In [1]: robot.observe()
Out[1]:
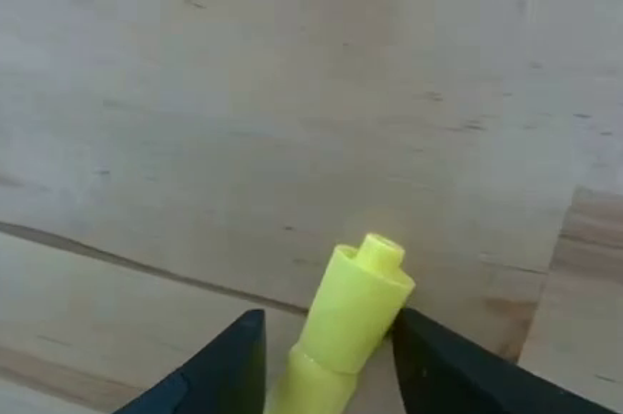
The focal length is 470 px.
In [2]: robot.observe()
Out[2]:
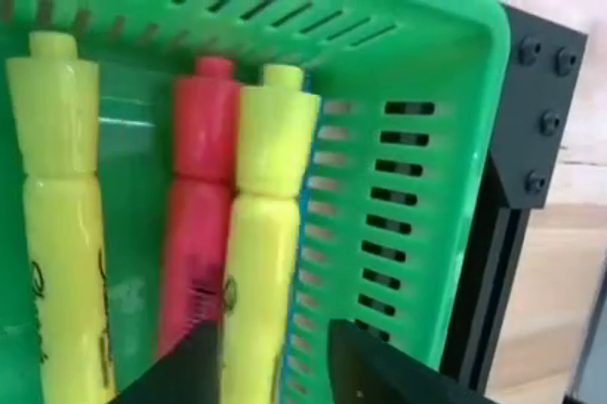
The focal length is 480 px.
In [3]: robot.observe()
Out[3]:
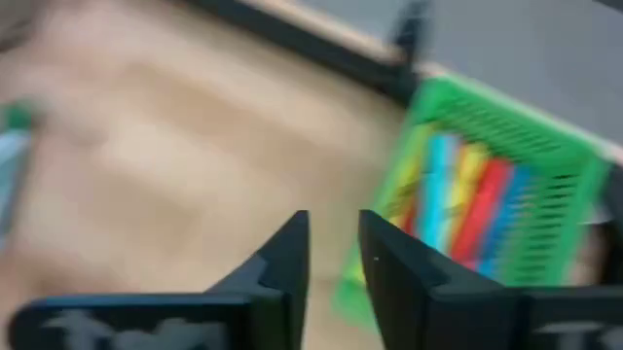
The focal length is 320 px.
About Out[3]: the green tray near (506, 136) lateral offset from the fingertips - Right: 4.7 inches
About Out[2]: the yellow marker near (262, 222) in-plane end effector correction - Left: 0.2 inches, up: 1.0 inches
